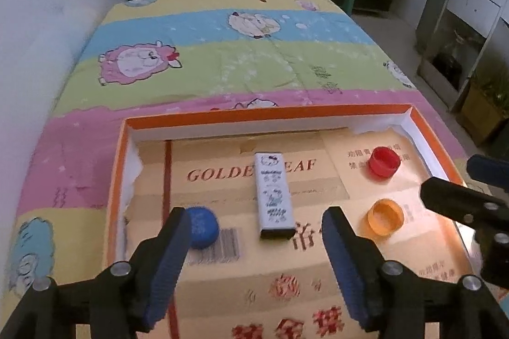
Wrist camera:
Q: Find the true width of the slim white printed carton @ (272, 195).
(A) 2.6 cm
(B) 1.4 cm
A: A
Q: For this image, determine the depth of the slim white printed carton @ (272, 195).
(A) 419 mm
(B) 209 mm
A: B
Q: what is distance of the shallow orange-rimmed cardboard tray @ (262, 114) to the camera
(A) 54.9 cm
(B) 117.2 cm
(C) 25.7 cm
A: C
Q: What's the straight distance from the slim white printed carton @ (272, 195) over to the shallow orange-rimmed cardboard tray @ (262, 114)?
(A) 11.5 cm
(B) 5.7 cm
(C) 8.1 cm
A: C
